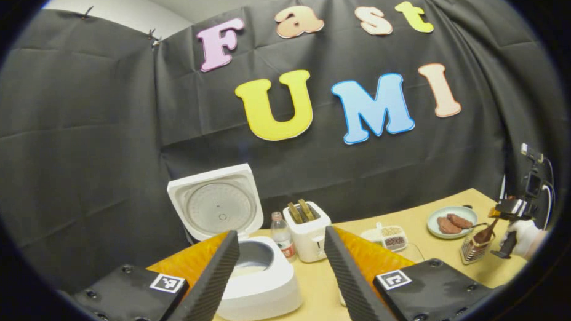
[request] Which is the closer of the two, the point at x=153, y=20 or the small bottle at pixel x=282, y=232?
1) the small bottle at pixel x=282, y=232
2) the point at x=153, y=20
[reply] 1
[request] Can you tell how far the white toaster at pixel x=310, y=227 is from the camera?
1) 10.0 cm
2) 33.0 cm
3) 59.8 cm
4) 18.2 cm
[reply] 3
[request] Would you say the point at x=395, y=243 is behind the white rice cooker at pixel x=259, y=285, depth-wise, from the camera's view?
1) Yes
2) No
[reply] 1
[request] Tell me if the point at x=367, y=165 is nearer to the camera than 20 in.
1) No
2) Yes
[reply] 1
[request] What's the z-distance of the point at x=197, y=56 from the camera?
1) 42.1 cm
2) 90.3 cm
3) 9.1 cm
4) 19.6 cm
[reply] 2
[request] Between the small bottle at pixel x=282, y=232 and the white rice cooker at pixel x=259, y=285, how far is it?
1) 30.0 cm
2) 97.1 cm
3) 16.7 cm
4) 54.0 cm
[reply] 1
